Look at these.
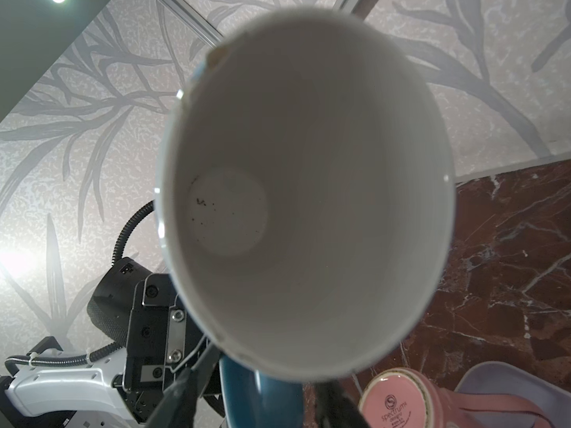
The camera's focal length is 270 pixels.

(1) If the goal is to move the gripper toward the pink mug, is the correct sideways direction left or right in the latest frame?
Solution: Right
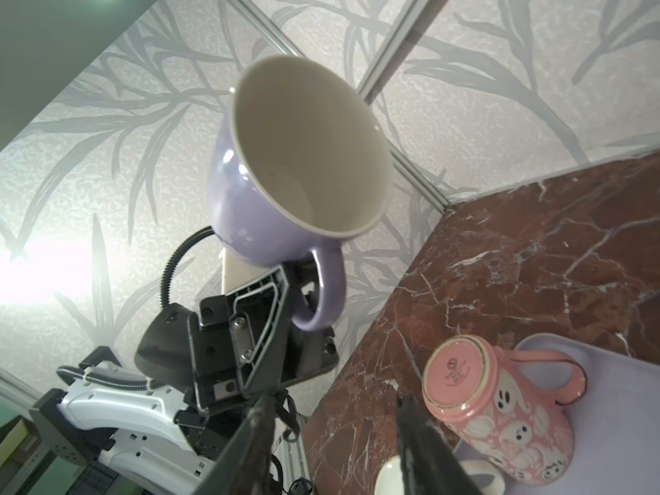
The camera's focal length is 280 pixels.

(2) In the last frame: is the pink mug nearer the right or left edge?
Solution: Right
